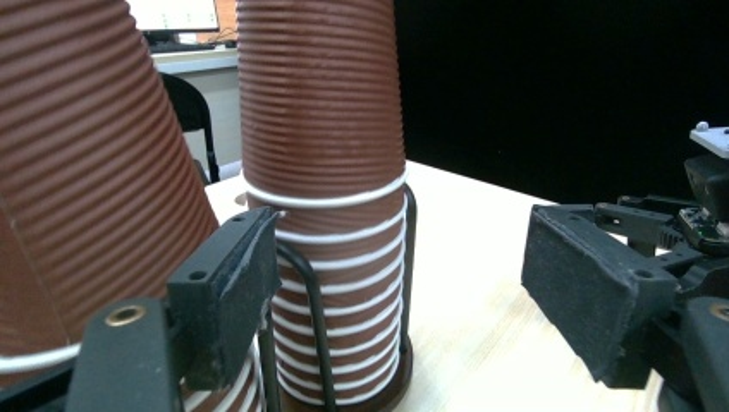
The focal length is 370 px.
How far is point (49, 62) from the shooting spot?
0.088 metres

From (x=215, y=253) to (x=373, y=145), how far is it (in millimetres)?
107

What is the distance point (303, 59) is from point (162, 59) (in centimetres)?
158.9

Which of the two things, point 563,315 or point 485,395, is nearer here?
point 563,315

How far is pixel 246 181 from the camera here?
18.5cm

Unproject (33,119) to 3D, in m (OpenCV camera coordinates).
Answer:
(-0.078, -0.021, 0.087)

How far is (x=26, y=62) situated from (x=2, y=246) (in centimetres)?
4.4

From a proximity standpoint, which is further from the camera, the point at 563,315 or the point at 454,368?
the point at 454,368

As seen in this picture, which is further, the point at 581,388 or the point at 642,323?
the point at 581,388

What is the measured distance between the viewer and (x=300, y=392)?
224mm

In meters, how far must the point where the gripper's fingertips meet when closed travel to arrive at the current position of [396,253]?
0.090

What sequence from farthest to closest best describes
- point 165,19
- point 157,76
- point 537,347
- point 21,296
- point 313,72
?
1. point 165,19
2. point 537,347
3. point 313,72
4. point 157,76
5. point 21,296

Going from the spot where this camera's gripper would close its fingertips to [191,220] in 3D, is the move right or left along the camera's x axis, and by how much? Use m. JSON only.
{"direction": "left", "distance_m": 0.068}

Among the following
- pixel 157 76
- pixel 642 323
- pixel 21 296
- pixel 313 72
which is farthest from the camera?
pixel 313 72

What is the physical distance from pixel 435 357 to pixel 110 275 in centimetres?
22.8

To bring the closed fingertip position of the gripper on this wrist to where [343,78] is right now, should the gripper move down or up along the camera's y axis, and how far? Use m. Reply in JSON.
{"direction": "up", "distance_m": 0.062}

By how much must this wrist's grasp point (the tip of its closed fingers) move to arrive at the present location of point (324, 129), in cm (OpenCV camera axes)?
(-2.7, -4.1, 4.8)

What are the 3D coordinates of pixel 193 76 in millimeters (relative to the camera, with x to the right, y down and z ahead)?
(-706, -535, 1526)

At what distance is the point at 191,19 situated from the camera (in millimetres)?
1708

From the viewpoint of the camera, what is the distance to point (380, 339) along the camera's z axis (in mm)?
216

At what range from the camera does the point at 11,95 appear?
84 mm

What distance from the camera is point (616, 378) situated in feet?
0.233

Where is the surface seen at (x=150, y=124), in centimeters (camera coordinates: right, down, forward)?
(-6.4, -2.4, 11.0)

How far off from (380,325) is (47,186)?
16.6 cm

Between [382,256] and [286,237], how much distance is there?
0.050m

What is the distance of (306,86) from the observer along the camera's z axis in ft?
0.509

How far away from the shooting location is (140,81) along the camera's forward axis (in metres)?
0.108
